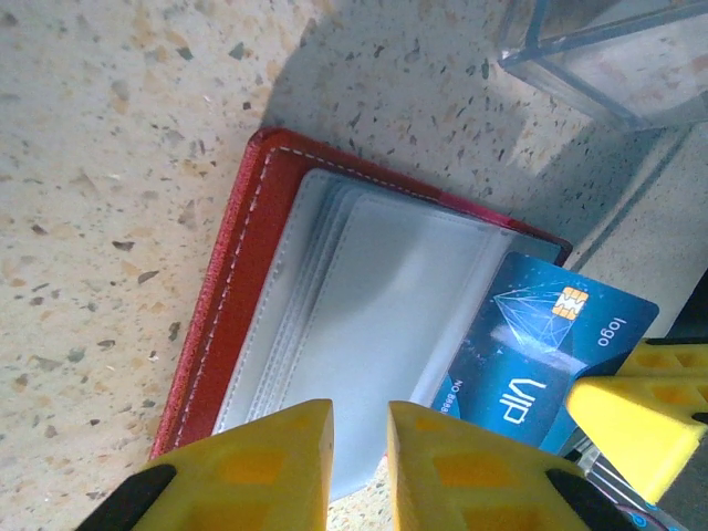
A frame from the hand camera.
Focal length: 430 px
Q1. How far left or right of the fingertips is the dark blue credit card at (552, 343) in inches? Tell me briefly.
A1. 2.7 in right, roughly.

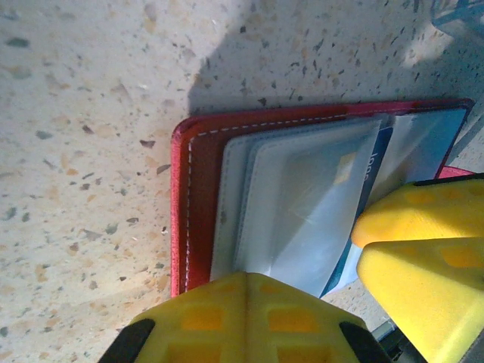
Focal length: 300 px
Q2. How far left or right of the fingertips is the small gold square at (302, 204) in inches? Tell me briefly.
A2. 0.7 in right, roughly.

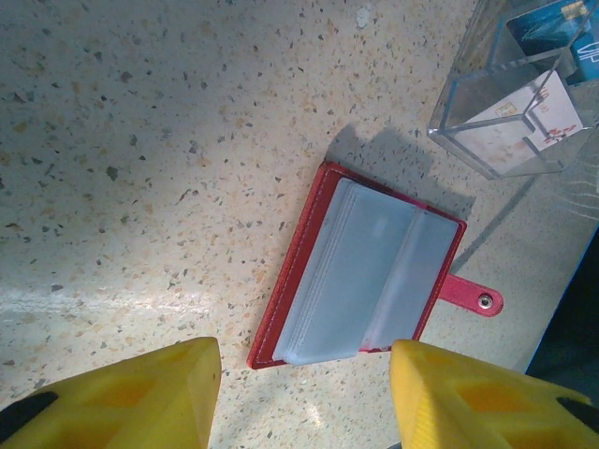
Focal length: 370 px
Q3. How far left or right of the fingertips is the red folding card holder at (370, 267) in inches? Tell me briefly.
A3. 1.4 in right, roughly.

